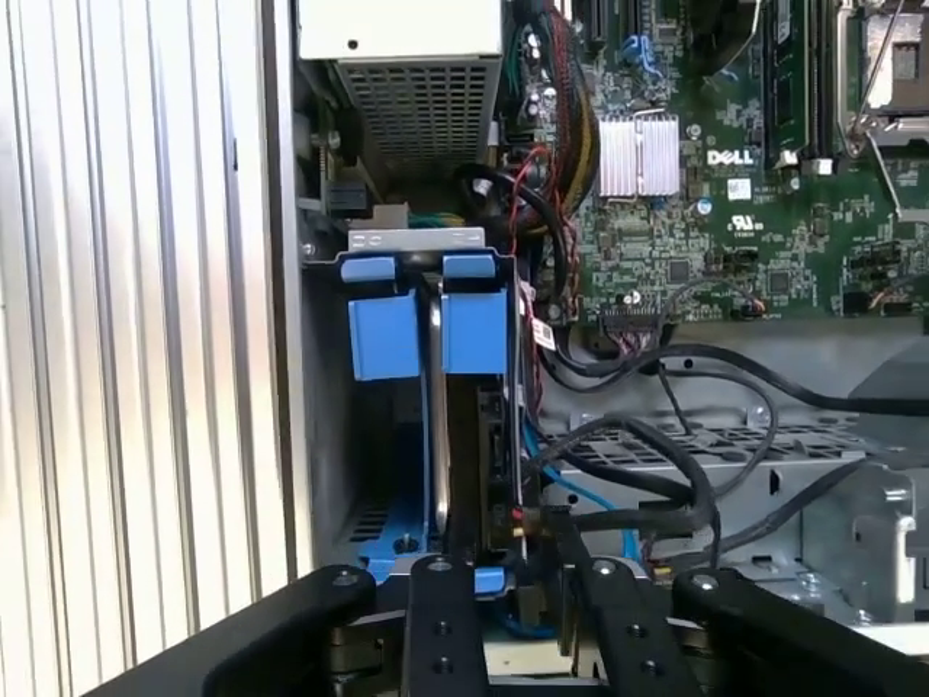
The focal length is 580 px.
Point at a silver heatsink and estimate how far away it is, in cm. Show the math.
Position in the image: (640, 145)
Edges: (640, 116), (640, 195)
Span in the image = 195 − 116 = 79 px
Actual span ≈ 4.3 cm
Depth = focal length × actual span / span in the image = 580 × 4.3 / 79 = 31.6 cm
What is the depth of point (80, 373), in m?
0.337
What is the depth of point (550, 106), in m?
0.318
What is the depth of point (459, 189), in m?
0.298
